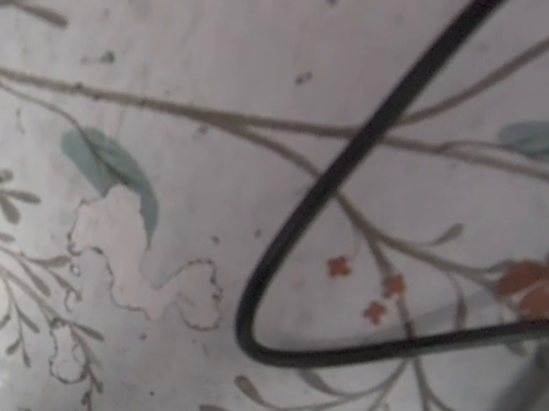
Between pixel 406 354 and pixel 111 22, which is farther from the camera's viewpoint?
pixel 406 354

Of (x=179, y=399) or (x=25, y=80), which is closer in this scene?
(x=25, y=80)

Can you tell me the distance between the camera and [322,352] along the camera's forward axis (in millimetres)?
109

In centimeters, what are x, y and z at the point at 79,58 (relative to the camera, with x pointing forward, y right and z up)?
(8.7, -2.9, 2.1)

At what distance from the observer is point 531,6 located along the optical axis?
0.333 ft

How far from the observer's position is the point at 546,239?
0.112 m

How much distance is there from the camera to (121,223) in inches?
3.75

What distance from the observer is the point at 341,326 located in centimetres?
10.9

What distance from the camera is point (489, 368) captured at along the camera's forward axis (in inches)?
4.63

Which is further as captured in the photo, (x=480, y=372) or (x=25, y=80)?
(x=480, y=372)

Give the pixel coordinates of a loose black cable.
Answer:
(442, 338)

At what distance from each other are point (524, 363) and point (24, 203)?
0.297ft

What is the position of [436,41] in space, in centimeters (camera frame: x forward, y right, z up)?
(10.0, 2.0, 2.1)

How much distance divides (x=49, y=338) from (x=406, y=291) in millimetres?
62

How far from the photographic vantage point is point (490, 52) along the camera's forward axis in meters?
0.102

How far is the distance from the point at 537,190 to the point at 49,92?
77 millimetres

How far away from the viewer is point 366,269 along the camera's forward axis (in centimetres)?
10.7

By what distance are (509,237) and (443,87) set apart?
0.026 metres
